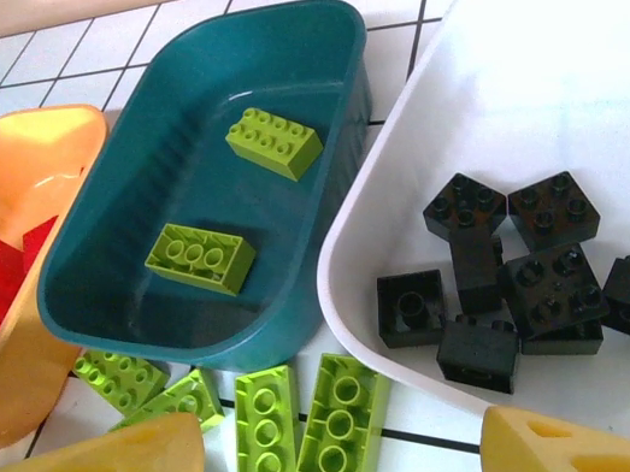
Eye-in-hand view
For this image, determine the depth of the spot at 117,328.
about 0.297 m
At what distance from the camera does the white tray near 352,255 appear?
about 0.224 m
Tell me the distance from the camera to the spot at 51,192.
about 0.417 m
